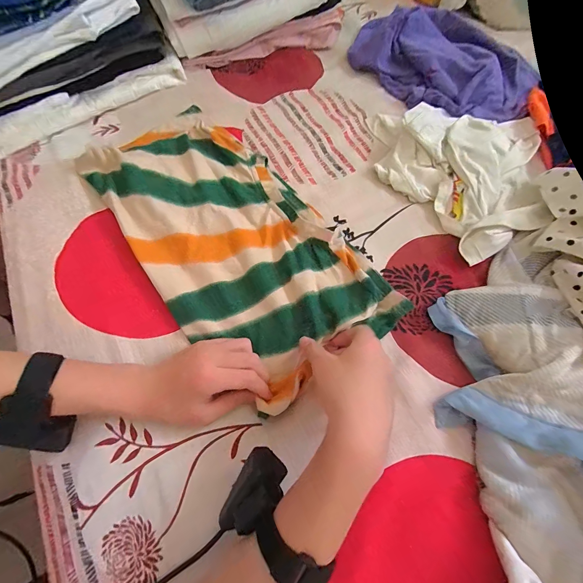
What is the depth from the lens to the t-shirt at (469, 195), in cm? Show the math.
Edge pixels: (374, 169), (544, 169)
True size across the line of sight ≈ 27.3 cm
Size in the image = 544 - 374 = 170 px
Focal length ≈ 310 px
Distance from the camera = focal length · true size / size in the image = 310 · 27.3 / 170 = 49.8 cm
